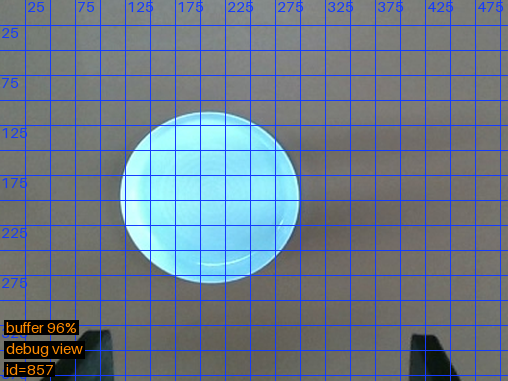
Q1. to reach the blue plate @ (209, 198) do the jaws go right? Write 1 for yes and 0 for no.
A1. 0

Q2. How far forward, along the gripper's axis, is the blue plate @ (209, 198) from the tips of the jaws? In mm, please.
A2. 382 mm in the pointing direction.

